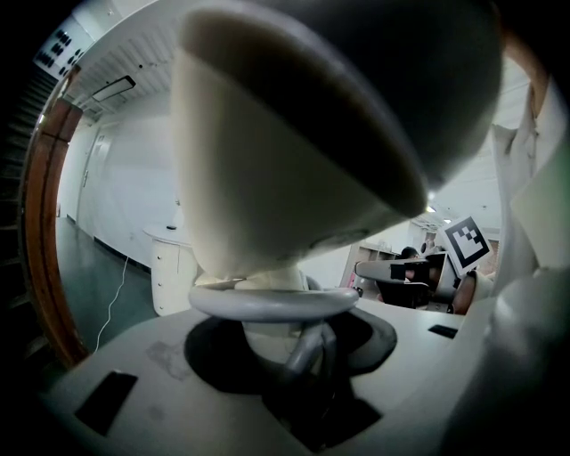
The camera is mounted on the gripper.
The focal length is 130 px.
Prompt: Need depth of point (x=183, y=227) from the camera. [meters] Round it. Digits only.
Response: 1.02

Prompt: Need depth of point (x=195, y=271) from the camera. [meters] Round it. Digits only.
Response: 0.93

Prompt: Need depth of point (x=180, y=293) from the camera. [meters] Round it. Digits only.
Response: 0.79

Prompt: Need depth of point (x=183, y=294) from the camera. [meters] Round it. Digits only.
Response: 0.80

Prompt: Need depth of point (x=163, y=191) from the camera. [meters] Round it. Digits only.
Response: 1.16

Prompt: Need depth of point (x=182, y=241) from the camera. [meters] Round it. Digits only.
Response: 0.74

